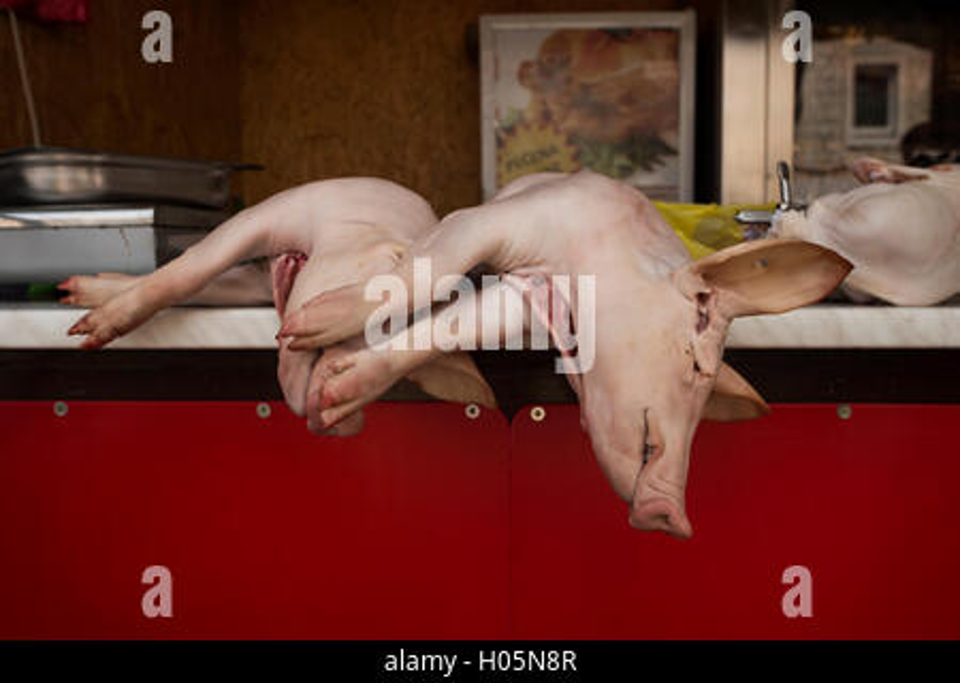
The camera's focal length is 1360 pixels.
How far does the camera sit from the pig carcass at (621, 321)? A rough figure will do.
roughly 4 feet
